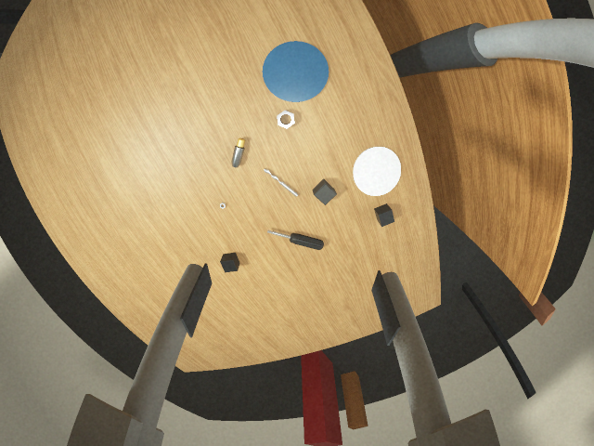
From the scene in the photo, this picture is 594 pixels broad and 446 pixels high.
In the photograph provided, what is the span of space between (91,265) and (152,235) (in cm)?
30.7

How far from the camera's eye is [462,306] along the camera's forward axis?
1915 millimetres

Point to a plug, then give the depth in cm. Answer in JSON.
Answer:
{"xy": [238, 152], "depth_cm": 35.0}

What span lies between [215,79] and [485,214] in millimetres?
787

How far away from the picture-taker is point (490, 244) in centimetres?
57.4

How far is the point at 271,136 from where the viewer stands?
1.163ft

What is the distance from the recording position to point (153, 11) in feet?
0.744

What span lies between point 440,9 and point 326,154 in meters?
0.487

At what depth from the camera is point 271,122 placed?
0.344m

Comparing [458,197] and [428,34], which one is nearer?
[428,34]

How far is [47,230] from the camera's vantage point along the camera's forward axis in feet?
1.398

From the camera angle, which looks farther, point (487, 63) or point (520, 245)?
point (520, 245)

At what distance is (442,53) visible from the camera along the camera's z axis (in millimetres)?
333

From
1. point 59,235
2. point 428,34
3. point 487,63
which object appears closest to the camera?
point 487,63

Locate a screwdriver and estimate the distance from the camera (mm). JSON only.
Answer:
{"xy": [302, 240], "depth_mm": 426}

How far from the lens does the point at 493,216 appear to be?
51.8 centimetres

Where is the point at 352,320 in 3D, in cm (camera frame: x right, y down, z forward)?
(14.8, 26.0, 57.4)

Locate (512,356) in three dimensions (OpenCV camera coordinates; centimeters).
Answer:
(159.1, 98.2, 96.9)

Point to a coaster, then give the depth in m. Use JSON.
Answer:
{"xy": [295, 72], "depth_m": 0.302}

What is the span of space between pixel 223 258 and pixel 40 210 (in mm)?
647

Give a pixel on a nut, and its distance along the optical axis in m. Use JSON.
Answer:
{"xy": [283, 124], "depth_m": 0.334}

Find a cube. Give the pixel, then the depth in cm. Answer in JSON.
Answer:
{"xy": [324, 191], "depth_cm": 37.3}
